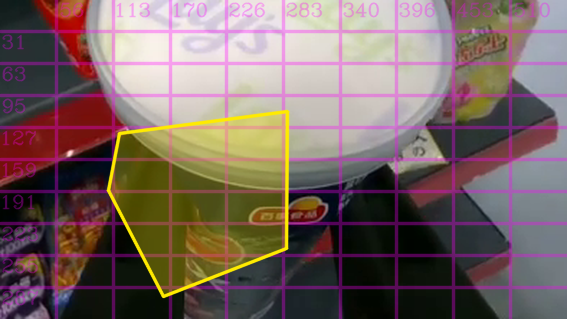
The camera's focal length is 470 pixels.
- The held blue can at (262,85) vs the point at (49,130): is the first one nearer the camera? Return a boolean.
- True
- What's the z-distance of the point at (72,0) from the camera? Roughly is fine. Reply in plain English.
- 29 cm, roughly.
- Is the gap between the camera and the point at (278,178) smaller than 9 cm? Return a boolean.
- True
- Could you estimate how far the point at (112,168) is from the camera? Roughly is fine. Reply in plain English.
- Roughly 78 cm.
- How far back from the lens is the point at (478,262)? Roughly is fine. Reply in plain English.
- Estimated at 109 cm.
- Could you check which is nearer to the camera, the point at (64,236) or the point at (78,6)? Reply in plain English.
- The point at (78,6) is in front.
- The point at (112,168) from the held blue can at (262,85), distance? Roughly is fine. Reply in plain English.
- Looks like 76 cm.
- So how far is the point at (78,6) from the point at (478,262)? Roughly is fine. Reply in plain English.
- approx 102 cm
